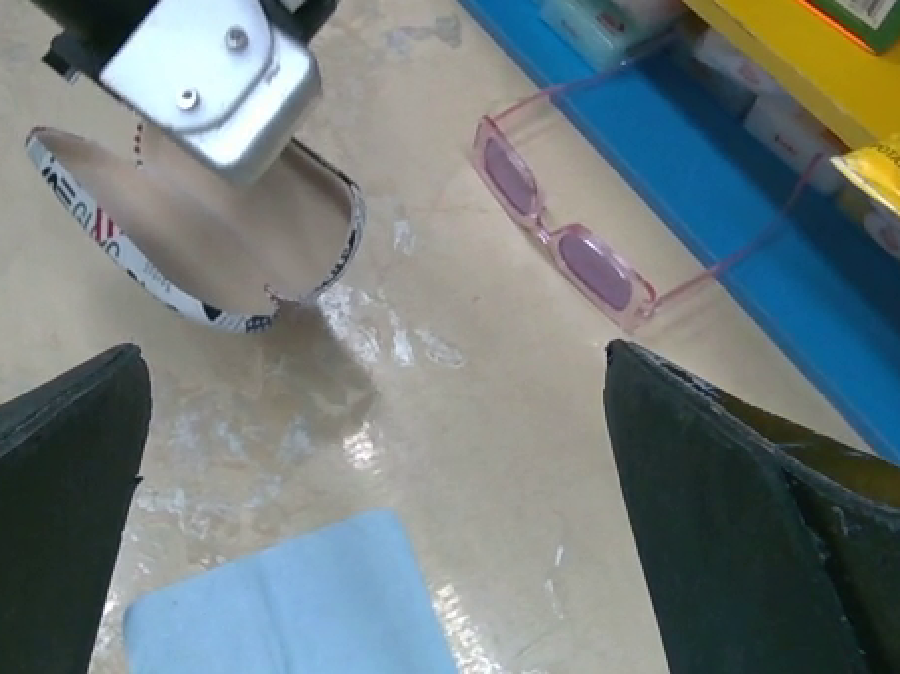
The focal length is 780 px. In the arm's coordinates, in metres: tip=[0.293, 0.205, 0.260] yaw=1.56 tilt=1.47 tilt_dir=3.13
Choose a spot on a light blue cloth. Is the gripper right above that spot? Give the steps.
Light blue cloth: at (316, 631)
Where the gripper would land: (380, 604)
Error right in the image ≈ -0.029 m
Error up in the image ≈ -0.011 m
Image right, in the arm's axes = (cos(yaw), sin(yaw)) = (cos(1.56), sin(1.56)) = (0.011, 1.000)
Image up, in the arm's axes = (-sin(yaw), cos(yaw)) = (-1.000, 0.011)
Move = error right * image right + error up * image up = -0.029 * (0.011, 1.000) + (-0.011) * (-1.000, 0.011) = (0.011, -0.029) m
Goal = tip + move = (0.293, 0.205) + (0.011, -0.029) = (0.304, 0.176) m
Length of the move = sqrt(0.011^2 + (-0.029)^2) = 0.031 m
Lined up (within 0.02 m)? 0.031 >= 0.02, so no
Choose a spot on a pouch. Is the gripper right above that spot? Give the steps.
Pouch: at (223, 252)
Where the gripper would land: (380, 604)
Error right in the image ≈ -0.072 m
Error up in the image ≈ 0.136 m
Image right, in the arm's axes = (cos(yaw), sin(yaw)) = (cos(1.56), sin(1.56)) = (0.011, 1.000)
Image up, in the arm's axes = (-sin(yaw), cos(yaw)) = (-1.000, 0.011)
Move = error right * image right + error up * image up = -0.072 * (0.011, 1.000) + 0.136 * (-1.000, 0.011) = (-0.137, -0.071) m
Goal = tip + move = (0.293, 0.205) + (-0.137, -0.071) = (0.156, 0.134) m
Length of the move = sqrt((-0.137)^2 + (-0.071)^2) = 0.154 m
Lined up (within 0.02 m)? 0.154 >= 0.02, so no
